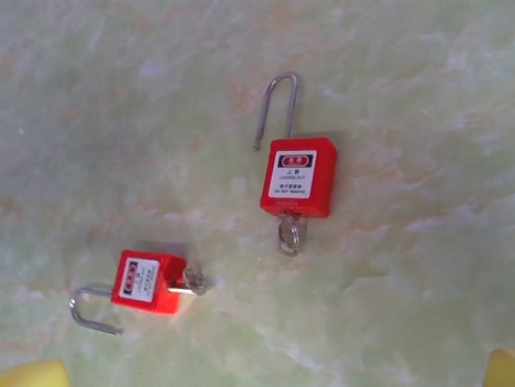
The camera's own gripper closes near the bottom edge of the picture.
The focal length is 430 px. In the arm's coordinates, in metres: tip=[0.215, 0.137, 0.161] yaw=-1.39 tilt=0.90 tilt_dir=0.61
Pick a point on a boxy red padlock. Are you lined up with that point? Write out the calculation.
Boxy red padlock: pixel (298, 185)
Spot straight below the gripper: (415, 369)
Error right in the image ≈ -0.048 m
Error up in the image ≈ 0.102 m
Image right, in the arm's axes = (cos(yaw), sin(yaw)) = (cos(-1.39), sin(-1.39)) = (0.180, -0.984)
Image up, in the arm's axes = (-sin(yaw), cos(yaw)) = (0.984, 0.180)
Move = error right × image right + error up × image up = -0.048 × (0.180, -0.984) + 0.102 × (0.984, 0.180) = (0.092, 0.066) m
Target = tip + move = (0.215, 0.137) + (0.092, 0.066) = (0.307, 0.203) m
Length of the move = √(0.092² + 0.066²) = 0.113 m
Lined up (within 0.02 m)? 0.113 ≥ 0.02, so no
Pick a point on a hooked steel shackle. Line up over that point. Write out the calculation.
Hooked steel shackle: pixel (291, 75)
Spot straight below the gripper: (415, 369)
Error right in the image ≈ -0.057 m
Error up in the image ≈ 0.194 m
Image right, in the arm's axes = (cos(yaw), sin(yaw)) = (cos(-1.39), sin(-1.39)) = (0.180, -0.984)
Image up, in the arm's axes = (-sin(yaw), cos(yaw)) = (0.984, 0.180)
Move = error right × image right + error up × image up = -0.057 × (0.180, -0.984) + 0.194 × (0.984, 0.180) = (0.181, 0.091) m
Target = tip + move = (0.215, 0.137) + (0.181, 0.091) = (0.396, 0.228) m
Length of the move = √(0.181² + 0.091²) = 0.203 m
Lined up to begin with (within 0.02 m)? 0.203 ≥ 0.02, so no
